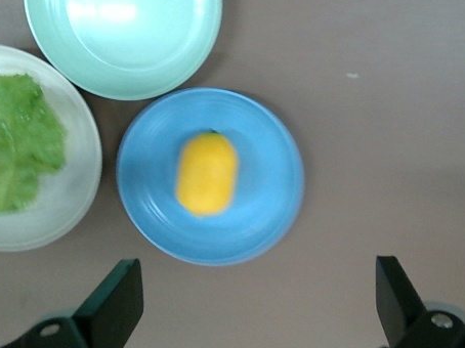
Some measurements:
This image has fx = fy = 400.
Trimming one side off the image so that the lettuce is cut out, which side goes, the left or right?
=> left
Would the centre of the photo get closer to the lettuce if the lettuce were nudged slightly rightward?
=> yes
